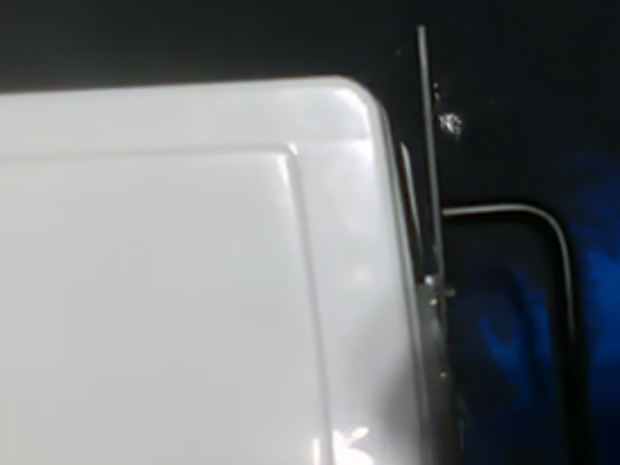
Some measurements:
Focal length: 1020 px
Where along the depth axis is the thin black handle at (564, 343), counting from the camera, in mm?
Approx. 361 mm
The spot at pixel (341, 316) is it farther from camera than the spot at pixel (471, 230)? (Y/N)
N
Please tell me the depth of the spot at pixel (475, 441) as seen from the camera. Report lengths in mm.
Approx. 365 mm
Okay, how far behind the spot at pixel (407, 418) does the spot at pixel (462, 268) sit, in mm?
Approx. 195 mm
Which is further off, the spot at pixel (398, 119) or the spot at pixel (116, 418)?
The spot at pixel (398, 119)
